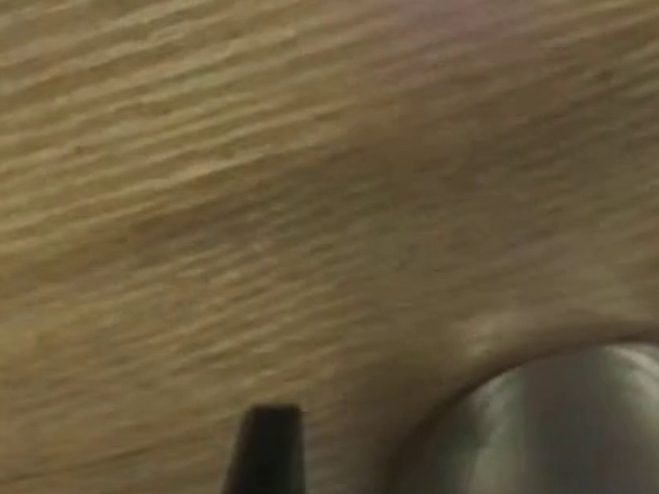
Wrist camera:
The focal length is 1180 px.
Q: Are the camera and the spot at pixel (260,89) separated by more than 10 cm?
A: yes
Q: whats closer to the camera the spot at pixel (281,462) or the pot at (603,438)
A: the spot at pixel (281,462)
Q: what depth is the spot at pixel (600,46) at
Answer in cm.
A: 19.3 cm
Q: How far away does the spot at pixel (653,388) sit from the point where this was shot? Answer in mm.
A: 193 mm
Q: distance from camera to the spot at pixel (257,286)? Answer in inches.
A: 8.2 in
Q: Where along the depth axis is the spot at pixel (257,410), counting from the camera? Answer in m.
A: 0.151 m
